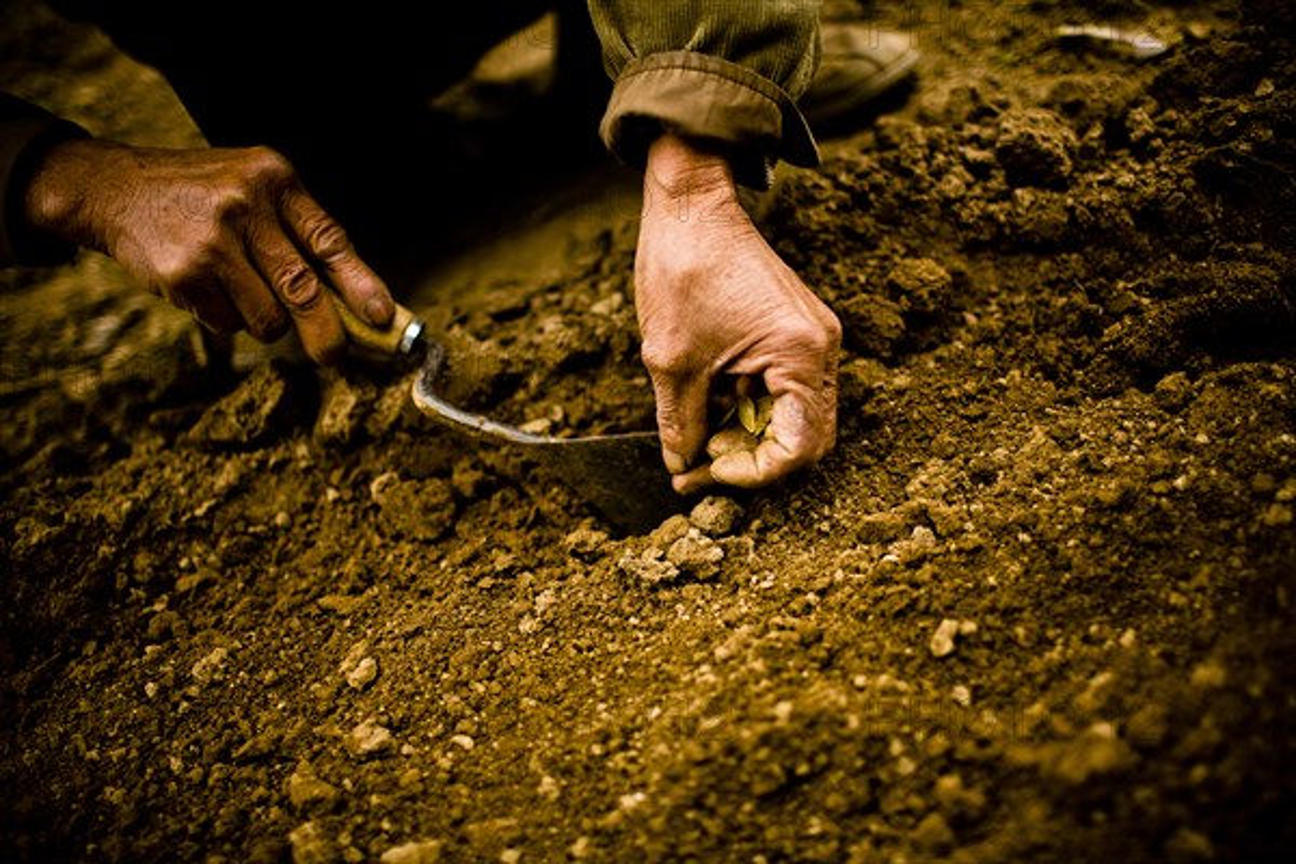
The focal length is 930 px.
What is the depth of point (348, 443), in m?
0.589
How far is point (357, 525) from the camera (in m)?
0.565
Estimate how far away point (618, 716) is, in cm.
41.9
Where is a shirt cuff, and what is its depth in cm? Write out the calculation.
Pixel: (707, 113)
Opposite edges: (612, 93), (813, 137)
Span in pixels = √((813 − 612)² + (137 − 93)²) = 206 px
Actual span ≈ 10.5 cm
Distance from the camera = focal length × actual span / span in pixels = 930 × 10.5 / 206 = 47.4 cm
